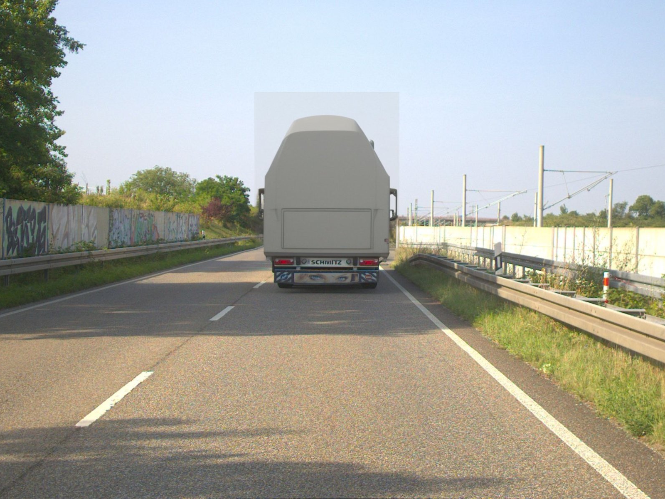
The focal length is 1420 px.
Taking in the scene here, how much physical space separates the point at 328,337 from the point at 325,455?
9.62 metres

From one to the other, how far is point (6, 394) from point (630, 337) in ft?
18.3

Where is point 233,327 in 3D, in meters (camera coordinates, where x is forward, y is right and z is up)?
(20.89, -1.44, -1.13)

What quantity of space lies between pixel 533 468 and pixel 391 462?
3.05ft

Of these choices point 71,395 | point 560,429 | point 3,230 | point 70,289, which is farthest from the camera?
point 3,230

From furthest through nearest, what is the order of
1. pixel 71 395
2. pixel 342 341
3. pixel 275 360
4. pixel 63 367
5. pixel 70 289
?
pixel 70 289 → pixel 342 341 → pixel 275 360 → pixel 63 367 → pixel 71 395

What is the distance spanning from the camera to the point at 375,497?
26.0ft

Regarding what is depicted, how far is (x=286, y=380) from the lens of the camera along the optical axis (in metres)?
13.9

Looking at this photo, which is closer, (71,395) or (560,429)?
(560,429)

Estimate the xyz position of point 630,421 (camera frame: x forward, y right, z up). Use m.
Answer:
(10.04, 2.10, -1.20)

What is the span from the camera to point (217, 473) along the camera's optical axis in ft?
28.3

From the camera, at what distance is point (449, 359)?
53.1 feet

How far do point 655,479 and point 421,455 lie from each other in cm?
161

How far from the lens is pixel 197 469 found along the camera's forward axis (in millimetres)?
8780

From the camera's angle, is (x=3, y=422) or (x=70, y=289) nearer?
(x=3, y=422)

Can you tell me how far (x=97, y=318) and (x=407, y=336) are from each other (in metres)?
5.63

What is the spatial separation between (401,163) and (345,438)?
69.1ft

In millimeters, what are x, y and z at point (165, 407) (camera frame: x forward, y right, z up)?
(11705, -1372, -1291)

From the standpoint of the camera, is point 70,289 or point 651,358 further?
point 70,289

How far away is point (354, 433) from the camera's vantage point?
10444 millimetres

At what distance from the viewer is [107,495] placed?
26.0 feet

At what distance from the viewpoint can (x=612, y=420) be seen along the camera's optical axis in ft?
36.6

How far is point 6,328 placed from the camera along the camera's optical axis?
20283 millimetres
